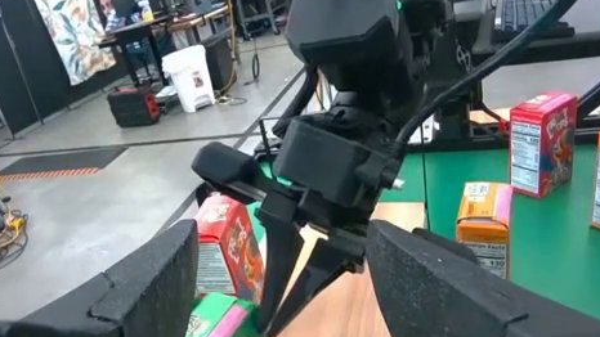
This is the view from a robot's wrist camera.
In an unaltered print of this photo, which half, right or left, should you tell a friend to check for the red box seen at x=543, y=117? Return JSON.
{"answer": "right"}
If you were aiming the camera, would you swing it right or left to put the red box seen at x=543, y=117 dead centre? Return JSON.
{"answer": "right"}
